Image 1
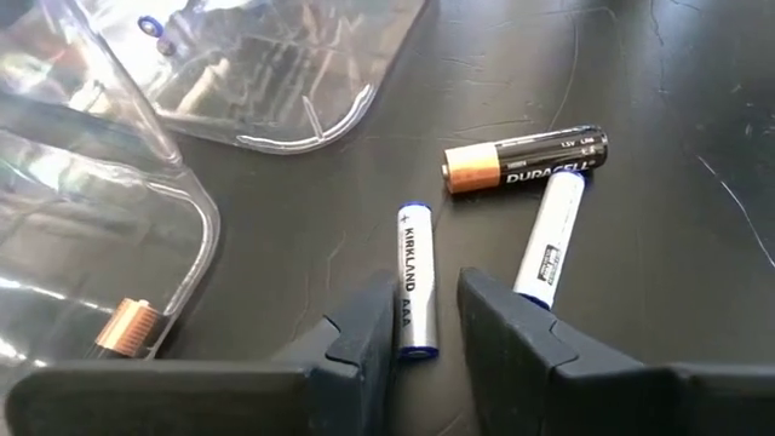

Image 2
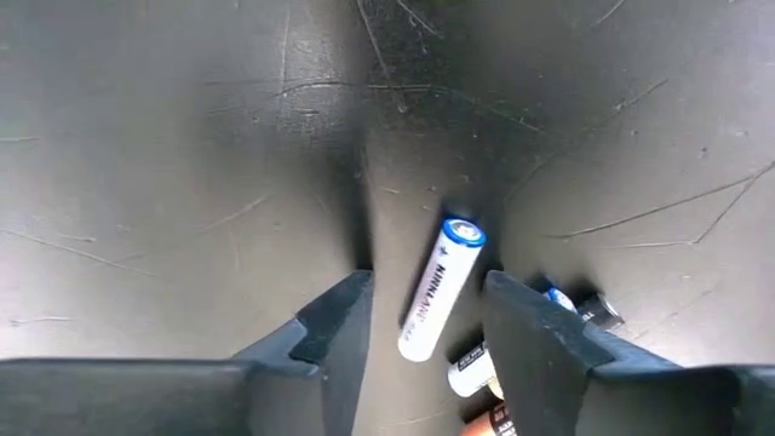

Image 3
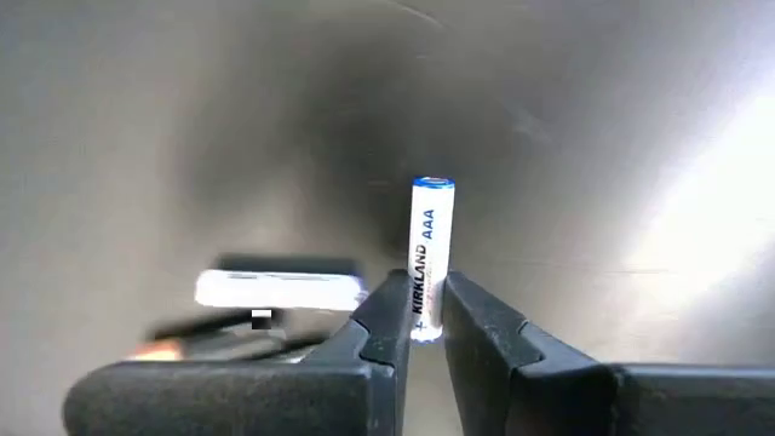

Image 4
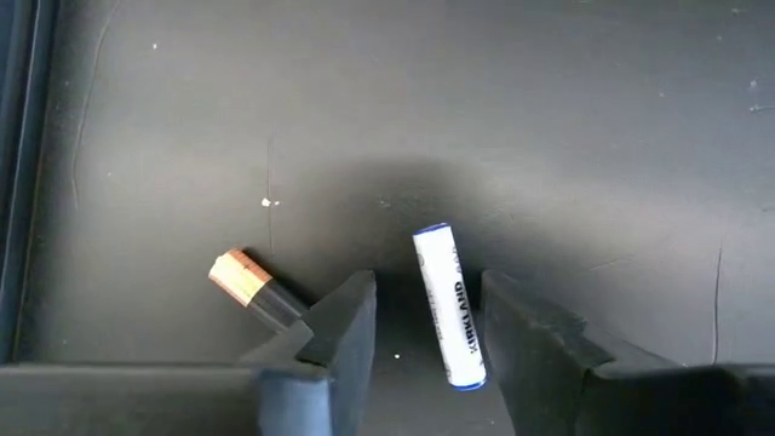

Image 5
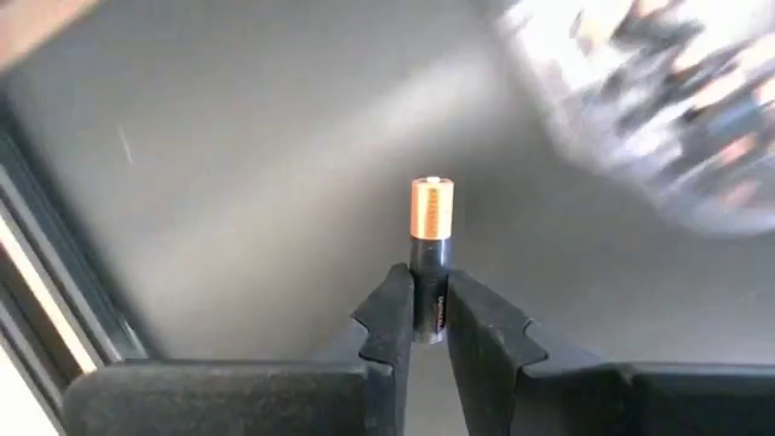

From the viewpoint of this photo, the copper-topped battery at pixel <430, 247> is 9.5 cm away.
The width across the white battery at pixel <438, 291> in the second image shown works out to 1.0 cm.
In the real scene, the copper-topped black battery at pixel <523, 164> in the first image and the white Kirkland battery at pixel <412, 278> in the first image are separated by 4.2 cm, point to point.
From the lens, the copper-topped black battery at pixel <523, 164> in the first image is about 10.3 cm away.
